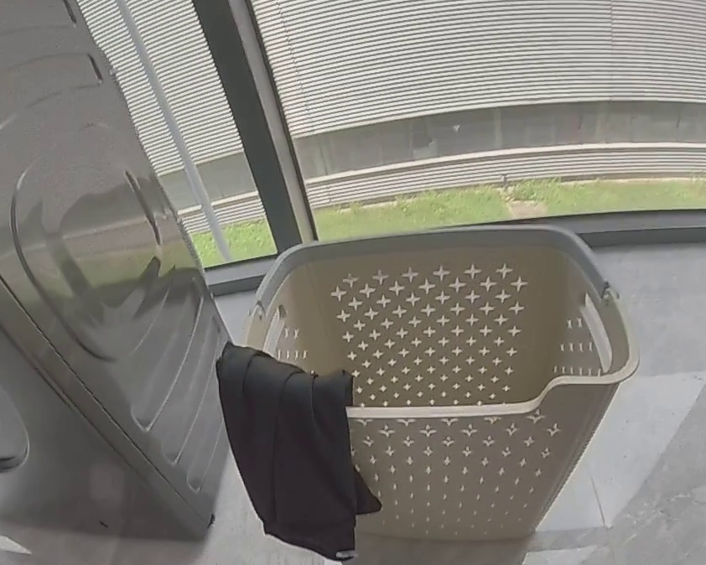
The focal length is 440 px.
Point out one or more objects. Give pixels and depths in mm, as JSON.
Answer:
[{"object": "black garment", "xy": [290, 448], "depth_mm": 377}, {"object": "grey washing machine", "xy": [2, 202], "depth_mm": 321}, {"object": "cream laundry basket", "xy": [536, 417], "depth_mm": 372}]

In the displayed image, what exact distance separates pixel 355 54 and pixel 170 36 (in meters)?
0.370

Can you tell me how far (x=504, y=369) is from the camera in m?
0.655

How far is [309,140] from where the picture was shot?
999 millimetres

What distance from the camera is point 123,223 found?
516 mm

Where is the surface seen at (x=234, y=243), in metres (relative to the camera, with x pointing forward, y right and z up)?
(1.108, -0.300, 0.107)

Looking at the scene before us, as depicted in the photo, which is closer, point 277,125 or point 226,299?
point 277,125

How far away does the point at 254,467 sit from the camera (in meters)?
0.397

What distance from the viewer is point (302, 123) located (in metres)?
0.969

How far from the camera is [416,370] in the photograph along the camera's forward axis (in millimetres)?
690

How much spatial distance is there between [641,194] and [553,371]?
81.6cm

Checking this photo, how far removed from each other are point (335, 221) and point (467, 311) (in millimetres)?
584

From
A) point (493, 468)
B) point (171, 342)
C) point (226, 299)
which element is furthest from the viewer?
point (226, 299)

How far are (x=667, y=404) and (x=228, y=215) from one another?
1017mm

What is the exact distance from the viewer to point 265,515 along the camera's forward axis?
43.5 centimetres

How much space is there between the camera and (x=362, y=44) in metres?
0.884

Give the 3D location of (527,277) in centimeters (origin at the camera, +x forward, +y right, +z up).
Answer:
(56.1, 22.4, 1.3)

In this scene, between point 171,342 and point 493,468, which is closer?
point 493,468
